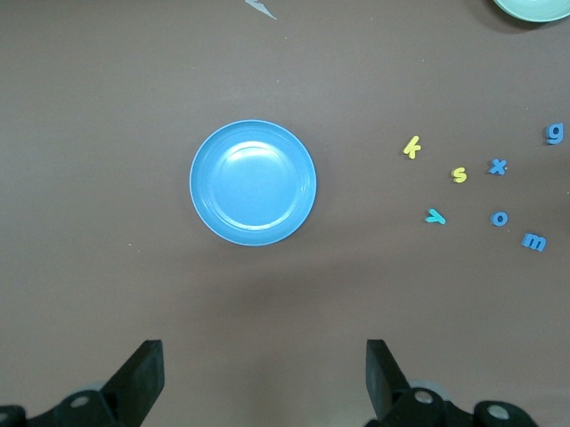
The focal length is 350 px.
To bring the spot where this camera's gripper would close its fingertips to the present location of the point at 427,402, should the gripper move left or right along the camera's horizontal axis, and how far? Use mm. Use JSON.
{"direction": "right", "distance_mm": 52}

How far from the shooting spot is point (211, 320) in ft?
1.967

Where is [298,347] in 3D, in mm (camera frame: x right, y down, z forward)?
(20, 232, 613)

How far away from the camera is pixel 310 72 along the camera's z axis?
0.540 meters

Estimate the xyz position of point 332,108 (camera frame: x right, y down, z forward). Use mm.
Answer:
(72, -173, 550)

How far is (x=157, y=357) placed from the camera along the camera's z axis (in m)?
0.146

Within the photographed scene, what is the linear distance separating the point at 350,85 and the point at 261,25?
6.52 inches

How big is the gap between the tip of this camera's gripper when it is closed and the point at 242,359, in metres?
0.493

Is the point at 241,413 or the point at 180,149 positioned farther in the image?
the point at 241,413

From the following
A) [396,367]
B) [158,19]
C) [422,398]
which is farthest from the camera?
[158,19]

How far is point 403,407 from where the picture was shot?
0.330 feet

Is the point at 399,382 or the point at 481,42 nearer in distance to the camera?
the point at 399,382

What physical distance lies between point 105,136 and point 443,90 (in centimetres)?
54.5

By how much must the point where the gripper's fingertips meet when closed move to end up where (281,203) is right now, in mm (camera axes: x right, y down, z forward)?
(1, -85, 399)

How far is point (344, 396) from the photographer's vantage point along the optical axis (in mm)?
632

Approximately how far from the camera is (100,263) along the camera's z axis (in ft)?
1.893

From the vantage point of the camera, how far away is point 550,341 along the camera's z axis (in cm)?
62.9

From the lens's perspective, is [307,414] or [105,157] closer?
[105,157]

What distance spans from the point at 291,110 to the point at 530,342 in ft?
1.963

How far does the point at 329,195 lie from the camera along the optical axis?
1.875 feet

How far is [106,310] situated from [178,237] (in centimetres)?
18.2

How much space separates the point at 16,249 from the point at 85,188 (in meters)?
0.159

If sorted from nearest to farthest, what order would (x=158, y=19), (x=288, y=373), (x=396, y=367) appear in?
(x=396, y=367) < (x=158, y=19) < (x=288, y=373)

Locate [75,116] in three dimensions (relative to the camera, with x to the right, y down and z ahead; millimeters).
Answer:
(-334, -158, 538)

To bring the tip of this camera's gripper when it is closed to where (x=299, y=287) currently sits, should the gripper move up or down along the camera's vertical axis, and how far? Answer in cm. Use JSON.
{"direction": "down", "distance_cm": 5.9}

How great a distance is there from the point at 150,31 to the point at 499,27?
1.780ft

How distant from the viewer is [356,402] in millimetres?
635
